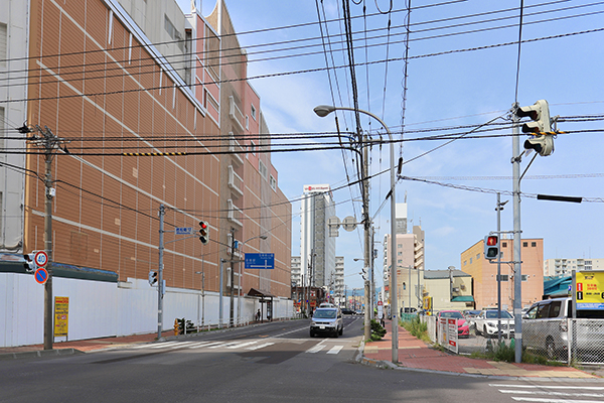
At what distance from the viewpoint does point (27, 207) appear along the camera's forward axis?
84.1 ft

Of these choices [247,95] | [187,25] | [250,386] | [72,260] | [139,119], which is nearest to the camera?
[250,386]

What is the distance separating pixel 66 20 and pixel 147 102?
1141 centimetres

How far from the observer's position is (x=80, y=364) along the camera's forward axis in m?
15.8

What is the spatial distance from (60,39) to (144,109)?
11435 millimetres

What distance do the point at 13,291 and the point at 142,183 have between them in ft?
56.1

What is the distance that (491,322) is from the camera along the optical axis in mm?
29859

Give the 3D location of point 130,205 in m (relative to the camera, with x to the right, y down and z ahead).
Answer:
(-12.44, 0.26, 38.19)

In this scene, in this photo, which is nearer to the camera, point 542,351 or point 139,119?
point 542,351

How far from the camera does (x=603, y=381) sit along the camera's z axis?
13.4m

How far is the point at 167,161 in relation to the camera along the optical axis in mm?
45406

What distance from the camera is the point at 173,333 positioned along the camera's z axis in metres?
38.8

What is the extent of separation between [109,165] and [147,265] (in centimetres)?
921

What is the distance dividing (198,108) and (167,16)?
10423 millimetres

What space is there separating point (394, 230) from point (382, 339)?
1422cm

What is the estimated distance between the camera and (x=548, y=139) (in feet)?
40.2

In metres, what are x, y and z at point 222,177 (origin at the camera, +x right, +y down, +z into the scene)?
(-9.48, -2.84, 63.22)

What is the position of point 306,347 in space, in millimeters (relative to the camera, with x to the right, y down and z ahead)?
(219, 7018, 25422)

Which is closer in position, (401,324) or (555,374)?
(555,374)

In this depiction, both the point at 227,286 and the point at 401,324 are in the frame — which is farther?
the point at 227,286

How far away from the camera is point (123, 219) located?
37000 millimetres

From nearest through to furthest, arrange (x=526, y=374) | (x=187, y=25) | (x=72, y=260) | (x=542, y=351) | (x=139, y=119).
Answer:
1. (x=526, y=374)
2. (x=542, y=351)
3. (x=72, y=260)
4. (x=139, y=119)
5. (x=187, y=25)

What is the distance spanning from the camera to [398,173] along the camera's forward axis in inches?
886
